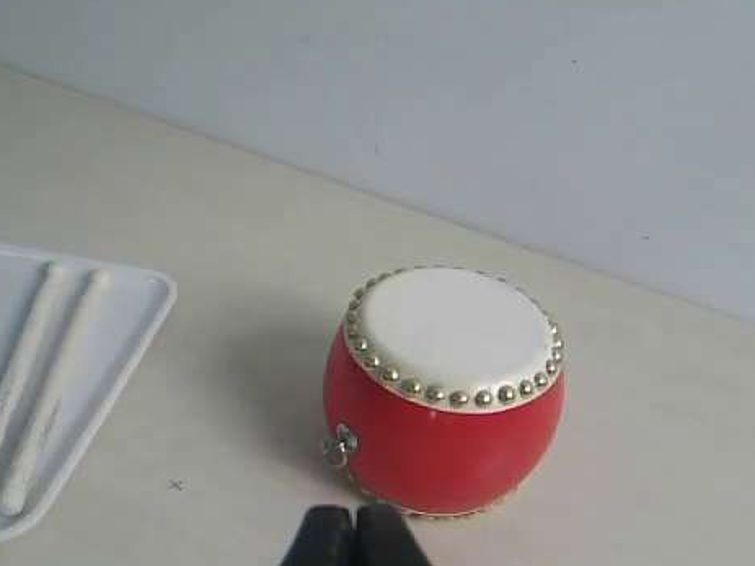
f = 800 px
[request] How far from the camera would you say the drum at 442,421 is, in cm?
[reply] I'd say 40.5 centimeters.
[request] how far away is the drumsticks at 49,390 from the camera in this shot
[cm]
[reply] Looks like 51.1 centimeters.
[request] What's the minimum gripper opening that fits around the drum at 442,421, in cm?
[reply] 13.1 centimeters wide.
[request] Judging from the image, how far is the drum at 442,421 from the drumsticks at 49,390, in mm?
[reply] approx 259 millimeters
